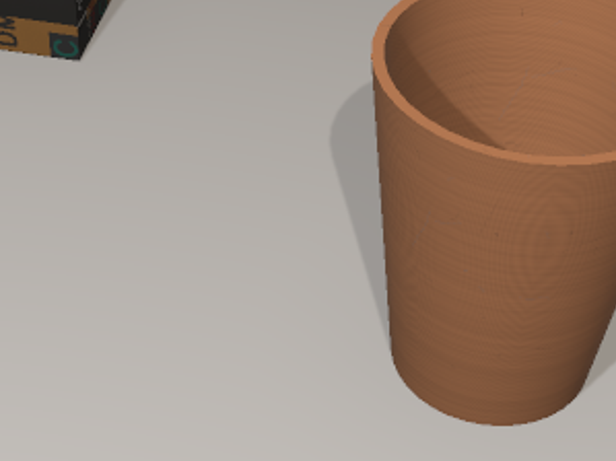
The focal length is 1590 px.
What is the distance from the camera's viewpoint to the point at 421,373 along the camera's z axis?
0.417 m

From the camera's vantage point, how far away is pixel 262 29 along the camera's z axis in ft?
1.819

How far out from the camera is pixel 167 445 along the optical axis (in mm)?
410

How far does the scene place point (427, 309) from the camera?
1.302ft

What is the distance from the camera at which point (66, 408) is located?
0.418 meters
